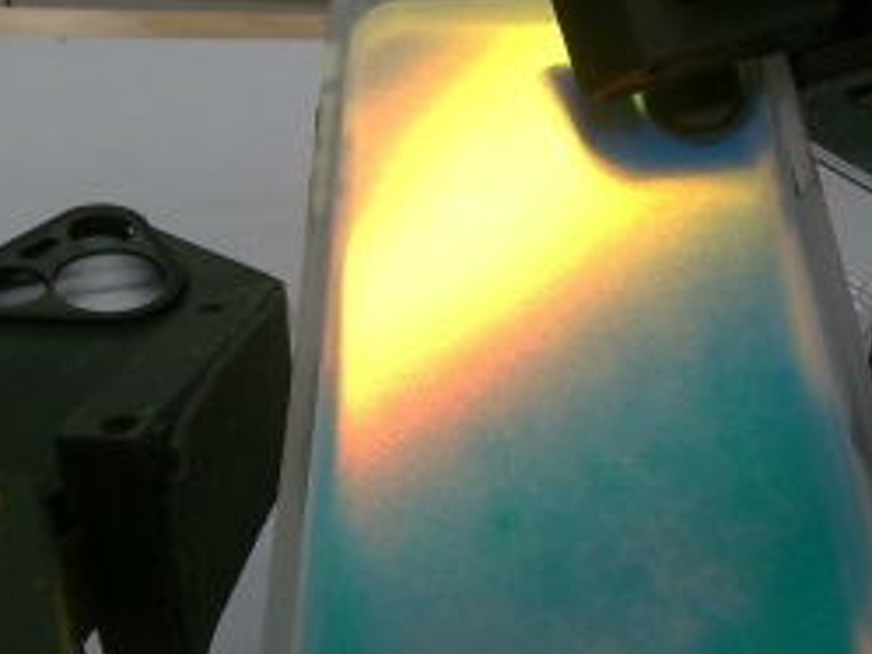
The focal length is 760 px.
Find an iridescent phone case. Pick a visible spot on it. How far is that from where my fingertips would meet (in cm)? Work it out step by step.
Where the fingertips would meet: at (568, 332), depth ≈ 11.2 cm
Iridescent phone case: at (597, 554), depth ≈ 7.7 cm
Ahead = object depth - fingertip depth = 7.7 - 11.2 = -3.5 cm
Right of the fingertips ≈ 0.0 cm
Down from the fingertips ≈ 2.2 cm
Total distance = sqrt(ahead^2 + right^2 + down^2) = sqrt((-3.5)^2 + 0.0^2 + 2.2^2) = 4.1 cm
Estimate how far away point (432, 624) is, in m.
0.074
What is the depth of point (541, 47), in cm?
10.9
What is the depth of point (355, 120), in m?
0.102
